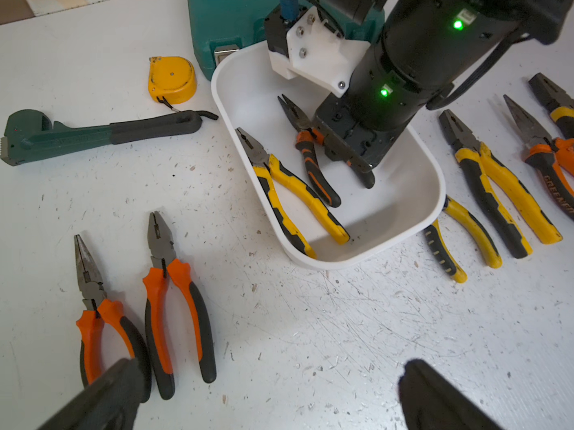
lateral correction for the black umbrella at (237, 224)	not in the image
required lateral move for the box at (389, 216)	right
